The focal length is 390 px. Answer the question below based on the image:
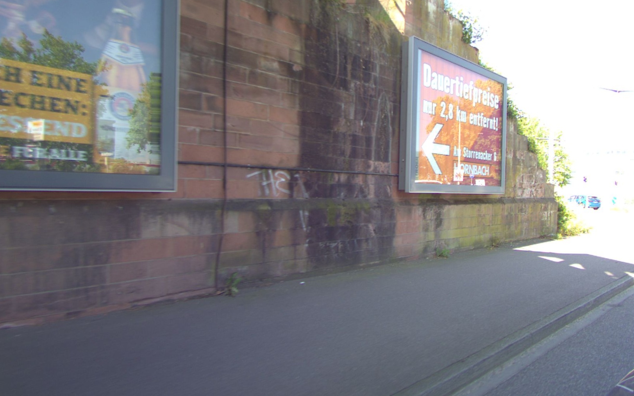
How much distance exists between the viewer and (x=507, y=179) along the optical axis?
10.2 metres

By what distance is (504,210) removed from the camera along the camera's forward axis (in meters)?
10.1

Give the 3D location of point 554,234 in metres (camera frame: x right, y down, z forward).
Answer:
(8.17, 1.12, 12.16)

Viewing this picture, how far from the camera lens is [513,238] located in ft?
34.1

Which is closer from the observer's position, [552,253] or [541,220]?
[552,253]

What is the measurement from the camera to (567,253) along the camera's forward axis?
343 inches

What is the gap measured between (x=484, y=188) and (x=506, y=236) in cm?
4938

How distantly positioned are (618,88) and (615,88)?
0.31 metres

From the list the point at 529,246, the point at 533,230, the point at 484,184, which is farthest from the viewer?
the point at 484,184

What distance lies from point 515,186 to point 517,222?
3.64 ft

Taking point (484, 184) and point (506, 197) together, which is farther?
point (484, 184)

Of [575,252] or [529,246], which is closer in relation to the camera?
[575,252]

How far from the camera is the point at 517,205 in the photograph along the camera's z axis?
1044cm

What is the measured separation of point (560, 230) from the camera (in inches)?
488

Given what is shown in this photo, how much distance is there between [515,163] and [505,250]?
8.18 ft

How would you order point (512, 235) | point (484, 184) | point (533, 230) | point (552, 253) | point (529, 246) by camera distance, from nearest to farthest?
point (552, 253)
point (529, 246)
point (512, 235)
point (533, 230)
point (484, 184)

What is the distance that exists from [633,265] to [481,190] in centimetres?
5081

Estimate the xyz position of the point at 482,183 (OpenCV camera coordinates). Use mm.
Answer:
(25816, -1962, 54158)

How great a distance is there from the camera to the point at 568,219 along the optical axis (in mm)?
12603

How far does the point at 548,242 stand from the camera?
1040 cm

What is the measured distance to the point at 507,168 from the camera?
9.63 meters

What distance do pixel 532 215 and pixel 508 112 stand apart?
315cm

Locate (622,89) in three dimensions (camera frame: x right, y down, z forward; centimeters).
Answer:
(2719, -886, 3154)
